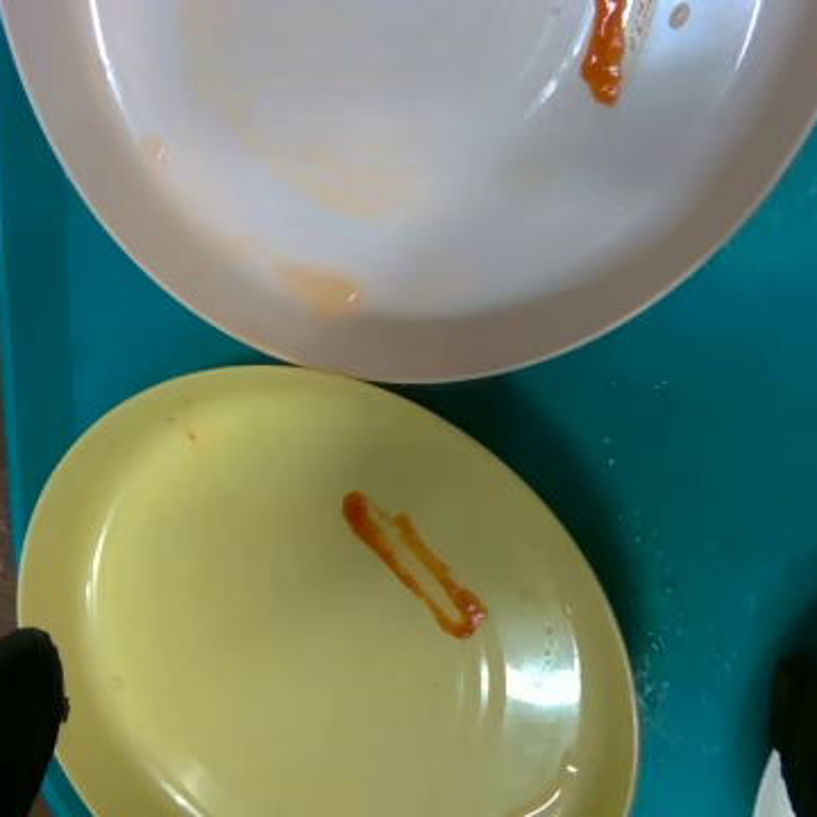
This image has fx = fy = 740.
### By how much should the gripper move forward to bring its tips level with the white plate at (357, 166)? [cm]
12.3 centimetres.

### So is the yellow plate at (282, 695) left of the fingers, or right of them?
Left.

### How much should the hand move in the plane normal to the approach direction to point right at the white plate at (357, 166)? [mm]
15 millimetres to the left, then 46 millimetres up.

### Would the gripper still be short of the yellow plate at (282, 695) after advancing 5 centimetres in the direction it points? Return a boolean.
True

